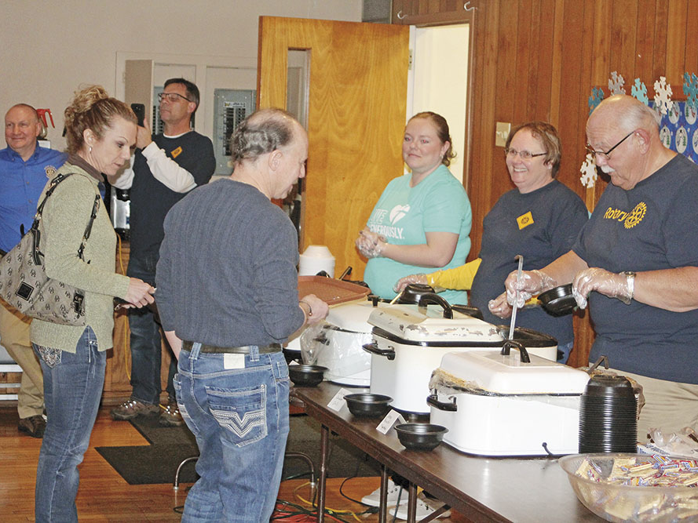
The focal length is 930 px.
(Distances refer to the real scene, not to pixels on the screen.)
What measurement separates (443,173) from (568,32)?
1.24 m

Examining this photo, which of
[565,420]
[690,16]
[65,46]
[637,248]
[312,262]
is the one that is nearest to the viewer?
[565,420]

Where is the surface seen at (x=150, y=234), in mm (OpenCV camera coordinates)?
(-1014, -140, 4782)

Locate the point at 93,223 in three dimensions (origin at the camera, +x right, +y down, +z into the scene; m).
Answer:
(-0.71, -0.11, 2.61)

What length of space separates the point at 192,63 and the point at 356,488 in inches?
161

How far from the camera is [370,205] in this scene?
19.1 feet

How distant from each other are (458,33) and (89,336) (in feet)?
13.8

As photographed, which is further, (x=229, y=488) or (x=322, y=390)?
(x=322, y=390)

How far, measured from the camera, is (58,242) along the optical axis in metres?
2.55

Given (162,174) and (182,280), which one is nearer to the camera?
(182,280)

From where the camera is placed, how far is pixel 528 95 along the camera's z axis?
15.4 ft

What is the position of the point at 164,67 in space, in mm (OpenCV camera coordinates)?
(-1390, -1462, 7060)

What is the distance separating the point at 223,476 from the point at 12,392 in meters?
3.24

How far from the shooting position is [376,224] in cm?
375

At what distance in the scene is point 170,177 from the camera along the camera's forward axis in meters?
4.69

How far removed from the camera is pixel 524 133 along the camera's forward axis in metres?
3.34

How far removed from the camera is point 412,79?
5.83 m

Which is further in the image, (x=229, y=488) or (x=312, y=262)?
(x=312, y=262)

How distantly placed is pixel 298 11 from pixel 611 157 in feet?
16.5

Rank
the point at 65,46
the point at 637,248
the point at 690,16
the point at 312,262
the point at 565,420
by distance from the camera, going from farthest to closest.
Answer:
1. the point at 65,46
2. the point at 312,262
3. the point at 690,16
4. the point at 637,248
5. the point at 565,420

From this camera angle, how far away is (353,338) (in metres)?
2.78

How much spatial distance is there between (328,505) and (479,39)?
2704 millimetres

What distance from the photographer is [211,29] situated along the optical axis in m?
7.08
